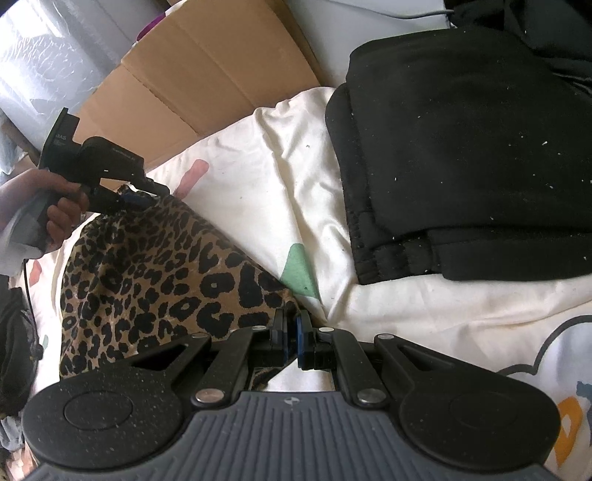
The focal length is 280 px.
When you look at this picture and think about how far things are from the camera, which would you say is nearer, the point at x=154, y=256 or the point at x=326, y=220? Of the point at x=154, y=256 and the point at x=326, y=220, the one in front from the camera's view is the point at x=326, y=220.
Checking: how far is the point at x=201, y=259 from my camera right now? The camera is separated from the point at x=201, y=259 by 22.0 cm.
Does the camera see the point at x=337, y=446 from a shorter distance than the point at x=97, y=77? yes
If you measured straight from the point at x=154, y=256 to the point at x=337, y=446 with a ruler, what would you get? The point at x=337, y=446 lies at a distance from the point at x=154, y=256 of about 26.8 cm.
The point at x=415, y=322 is how far from the camera? Seen from the camera, the point at x=415, y=322 lies at a depth of 13.7 cm.
Range to the point at x=372, y=102? In this image, the depth of the point at x=372, y=102 is roughly 20.5 cm.
need distance the point at x=415, y=322 to the point at x=372, y=102 The 3D distance between the point at x=415, y=322 and the point at x=372, y=102 comes to 18.1 cm.
